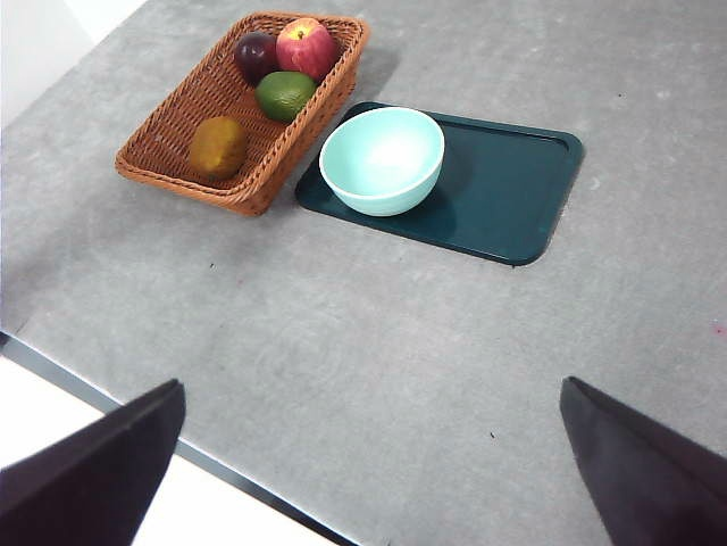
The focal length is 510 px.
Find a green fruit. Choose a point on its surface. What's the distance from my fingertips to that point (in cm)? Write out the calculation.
Where the fingertips would meet: pixel (376, 394), depth ≈ 12.3 cm
Green fruit: pixel (285, 94), depth ≈ 56.9 cm
Ahead = object depth − fingertip depth = 56.9 − 12.3 = 44.6 cm
Right of the fingertips ≈ -9.7 cm
Down from the fingertips ≈ -22.5 cm
Distance = √(ahead² + right² + down²) = √(44.6² + (-9.7)² + (-22.5)²) = 50.9 cm
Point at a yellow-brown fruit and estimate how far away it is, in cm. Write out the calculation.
Position in the image: (218, 145)
Edge pixels: (217, 117), (217, 180)
Size in the image = 180 − 117 = 63 px
Actual size ≈ 6.9 cm
Distance = focal length × actual size / size in the image = 510 × 6.9 / 63 = 55.9 cm
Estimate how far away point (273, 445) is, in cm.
41.2
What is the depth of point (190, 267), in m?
0.534
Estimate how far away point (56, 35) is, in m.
0.805
